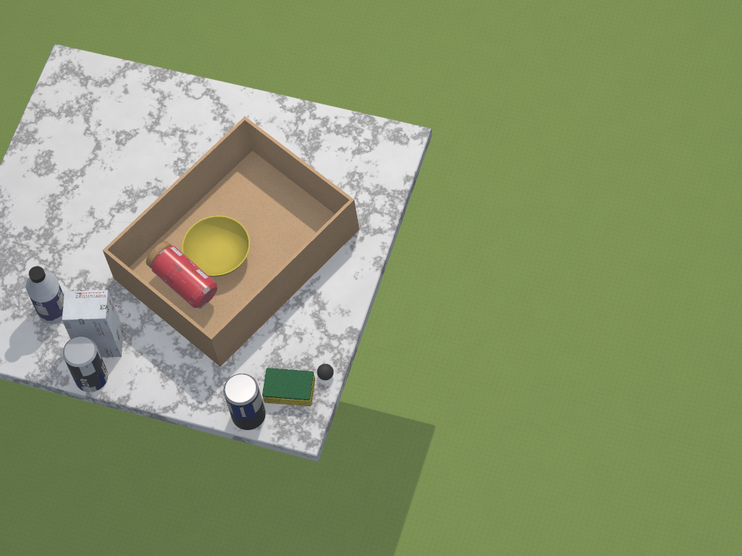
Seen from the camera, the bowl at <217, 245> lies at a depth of 4.3 meters.
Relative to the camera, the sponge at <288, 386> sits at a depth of 4.1 meters.
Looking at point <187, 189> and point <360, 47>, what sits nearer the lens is point <187, 189>.
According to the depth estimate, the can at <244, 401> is 4.0 meters from the camera.
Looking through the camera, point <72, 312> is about 4.1 meters away.
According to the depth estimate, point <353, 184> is 4.4 meters from the camera.
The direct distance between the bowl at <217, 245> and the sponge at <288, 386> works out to 0.4 meters.
